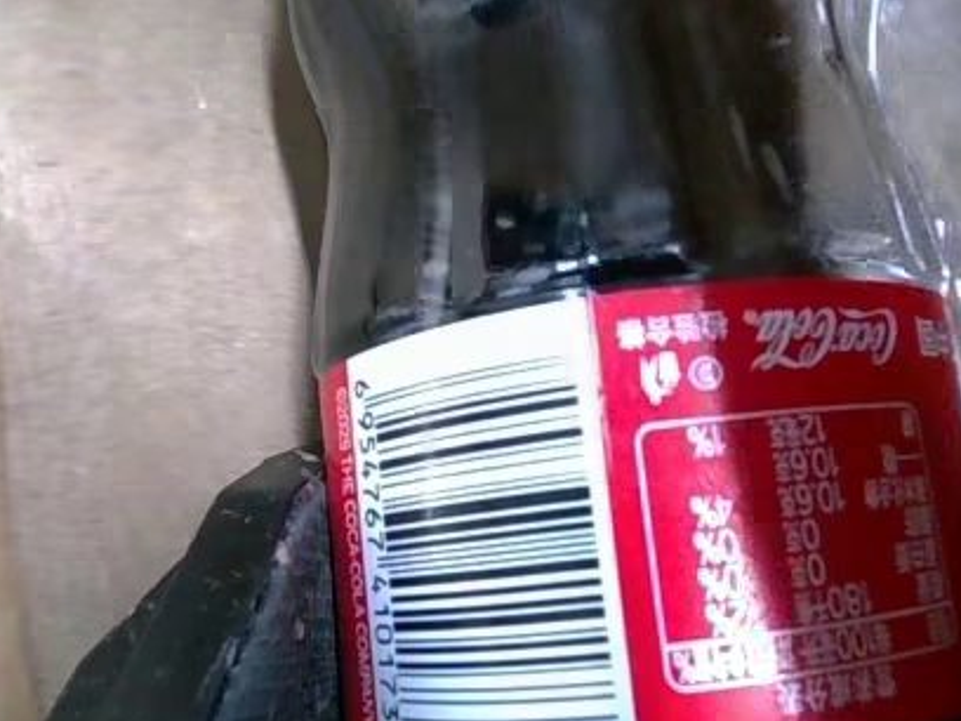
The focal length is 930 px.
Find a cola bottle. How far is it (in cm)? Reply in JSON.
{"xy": [677, 667], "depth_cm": 6.5}
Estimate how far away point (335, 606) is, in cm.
8.3
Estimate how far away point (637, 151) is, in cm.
7.7
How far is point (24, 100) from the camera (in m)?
0.103
